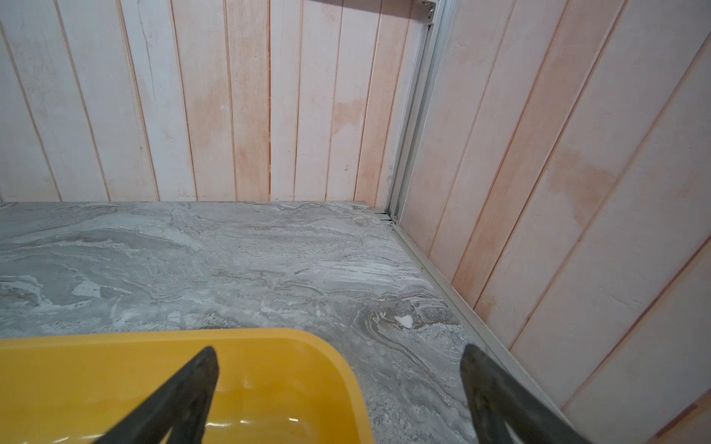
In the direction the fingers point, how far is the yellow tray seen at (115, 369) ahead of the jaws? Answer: 45 millimeters.
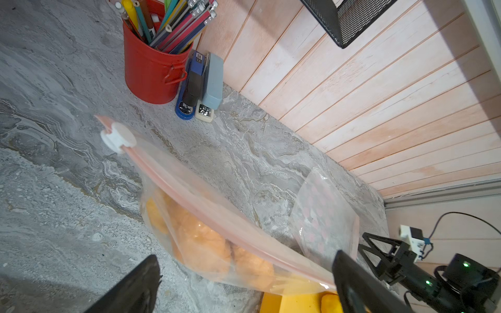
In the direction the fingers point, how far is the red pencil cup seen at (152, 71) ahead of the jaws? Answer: 229 millimeters.
